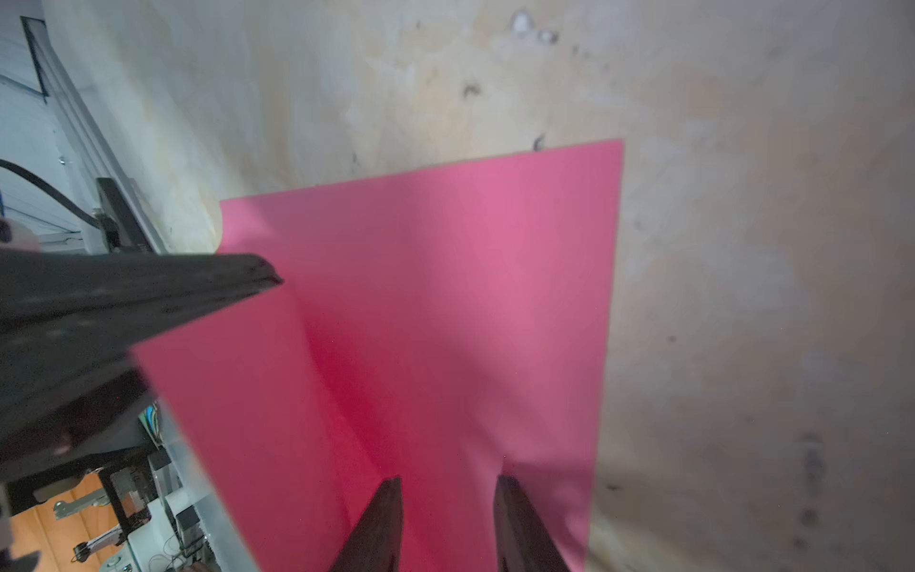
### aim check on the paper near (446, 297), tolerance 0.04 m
no

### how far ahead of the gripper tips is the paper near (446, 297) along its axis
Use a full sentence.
The approach-axis offset between the TCP and the paper near (446, 297) is 0.013 m.

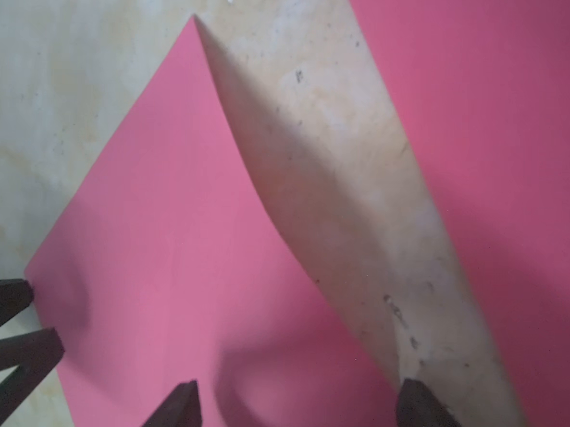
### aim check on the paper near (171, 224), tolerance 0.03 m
no

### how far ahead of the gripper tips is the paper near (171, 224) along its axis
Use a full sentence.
The approach-axis offset between the TCP and the paper near (171, 224) is 0.053 m.

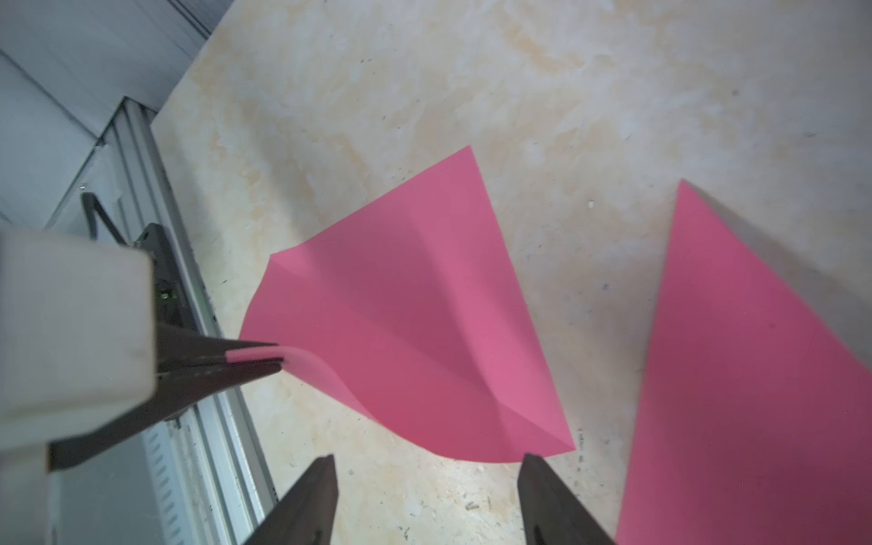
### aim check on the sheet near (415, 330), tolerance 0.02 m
no

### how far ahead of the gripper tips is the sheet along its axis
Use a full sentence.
The approach-axis offset between the TCP and the sheet is 0.113 m.

